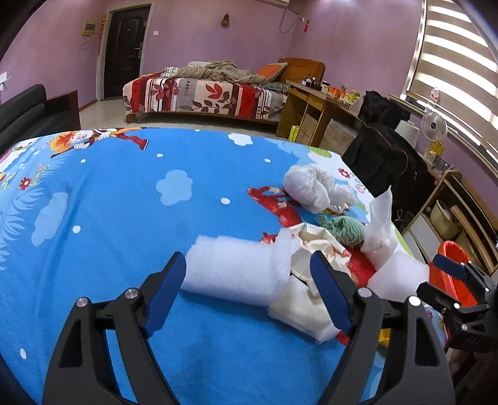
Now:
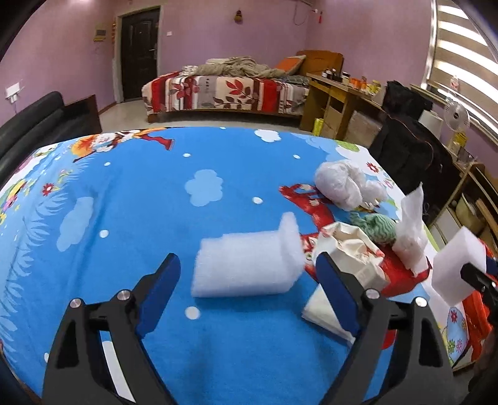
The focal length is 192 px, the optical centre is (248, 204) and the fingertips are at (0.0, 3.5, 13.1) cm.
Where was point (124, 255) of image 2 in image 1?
[96, 252]
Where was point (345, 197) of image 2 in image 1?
[312, 200]
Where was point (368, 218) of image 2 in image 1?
[336, 220]
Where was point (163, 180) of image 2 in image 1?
[135, 179]
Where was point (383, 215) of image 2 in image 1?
[351, 218]
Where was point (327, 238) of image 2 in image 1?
[293, 238]
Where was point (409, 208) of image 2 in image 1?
[377, 211]
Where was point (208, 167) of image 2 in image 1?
[179, 168]
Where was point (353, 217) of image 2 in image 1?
[320, 219]
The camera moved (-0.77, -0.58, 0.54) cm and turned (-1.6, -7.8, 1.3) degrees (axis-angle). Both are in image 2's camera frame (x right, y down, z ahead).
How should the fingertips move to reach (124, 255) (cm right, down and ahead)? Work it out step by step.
Match in image 1: (96, 252)
Lens distortion: too large to triangulate
Depth ~ 17.2 cm
Right of the camera ~ -13.4 cm
Down from the camera ~ 5.5 cm
From the fingertips = (right, down, depth) - fingertips = (-13.4, 5.5, 17.2) - (0.0, 3.5, 13.1) = (-13.4, 2.0, 4.1) cm
Is that point where the fingertips would close? no
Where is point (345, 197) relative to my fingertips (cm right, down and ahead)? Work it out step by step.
Match in image 1: (312, 200)
Lens distortion: small
Corrected for the turn = (312, 200) rotated by (1.6, 7.8, -1.3) degrees = (343, 192)
Shift in y = 192 - 197 = -5 px, too small to triangulate
Depth ~ 22.6 cm
Right of the camera ~ 12.5 cm
Down from the camera ~ -0.9 cm
From the fingertips = (right, down, depth) - fingertips = (12.5, -0.9, 22.6) - (0.0, 3.5, 13.1) = (12.5, -4.4, 9.5) cm
Is that point where the fingertips would close? no
